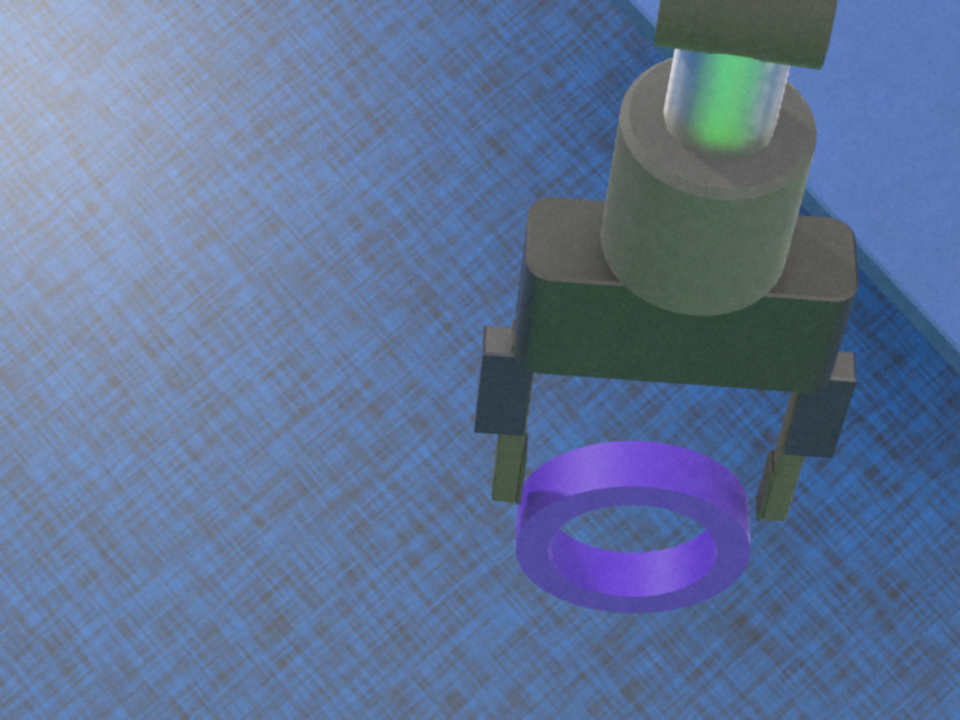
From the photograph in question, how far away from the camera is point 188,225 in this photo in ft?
6.55

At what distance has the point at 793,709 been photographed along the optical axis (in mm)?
1898

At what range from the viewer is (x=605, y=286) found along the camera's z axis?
3.067 ft

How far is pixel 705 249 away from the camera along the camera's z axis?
0.89 meters

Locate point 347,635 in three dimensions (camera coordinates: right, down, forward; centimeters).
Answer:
(-10.4, 21.6, 191.5)

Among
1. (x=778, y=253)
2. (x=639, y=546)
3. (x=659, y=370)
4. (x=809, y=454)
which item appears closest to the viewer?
(x=778, y=253)

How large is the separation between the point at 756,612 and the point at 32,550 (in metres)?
0.57

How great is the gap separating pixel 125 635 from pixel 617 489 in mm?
933

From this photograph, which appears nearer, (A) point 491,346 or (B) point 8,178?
(A) point 491,346

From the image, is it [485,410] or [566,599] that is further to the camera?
[566,599]

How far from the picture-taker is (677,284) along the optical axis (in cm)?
91.0

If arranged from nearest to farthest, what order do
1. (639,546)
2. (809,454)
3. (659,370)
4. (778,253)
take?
1. (778,253)
2. (659,370)
3. (809,454)
4. (639,546)

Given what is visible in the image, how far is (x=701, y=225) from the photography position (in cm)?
88.1

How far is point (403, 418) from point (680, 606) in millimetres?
839

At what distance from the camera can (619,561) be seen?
1.14 m

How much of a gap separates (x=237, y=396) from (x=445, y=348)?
0.563 ft

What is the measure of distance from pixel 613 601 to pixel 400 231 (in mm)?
897

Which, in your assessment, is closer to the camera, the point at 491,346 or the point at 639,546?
the point at 491,346

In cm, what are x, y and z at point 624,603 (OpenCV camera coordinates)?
(6.7, 11.3, 113.5)

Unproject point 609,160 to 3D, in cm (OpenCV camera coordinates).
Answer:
(10.6, -16.4, 200.9)

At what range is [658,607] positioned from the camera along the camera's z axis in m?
1.14

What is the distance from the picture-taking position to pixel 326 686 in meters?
1.91

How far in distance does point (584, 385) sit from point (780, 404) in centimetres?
15.8
